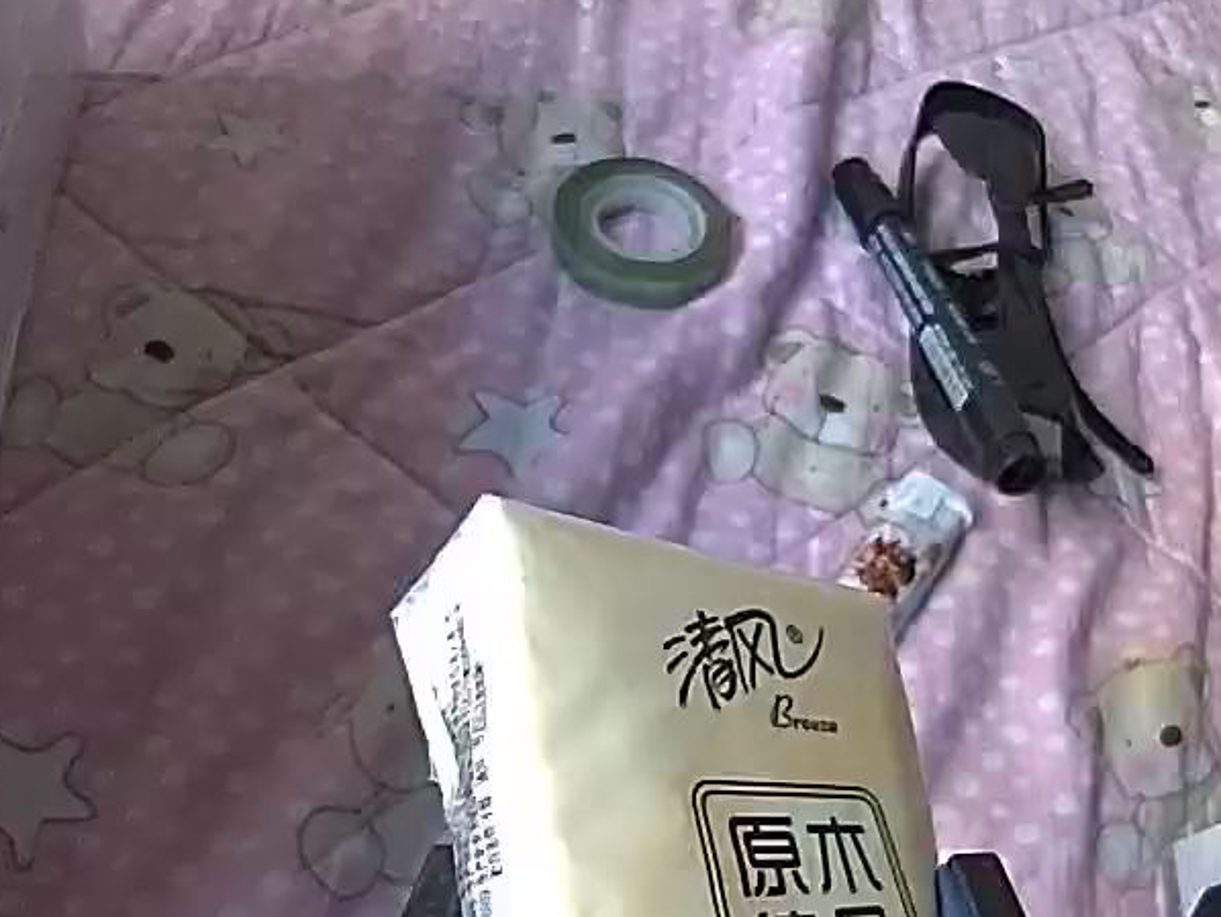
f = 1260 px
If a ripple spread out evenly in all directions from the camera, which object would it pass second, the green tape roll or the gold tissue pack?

the green tape roll

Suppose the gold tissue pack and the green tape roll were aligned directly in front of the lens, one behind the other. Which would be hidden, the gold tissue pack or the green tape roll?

the green tape roll

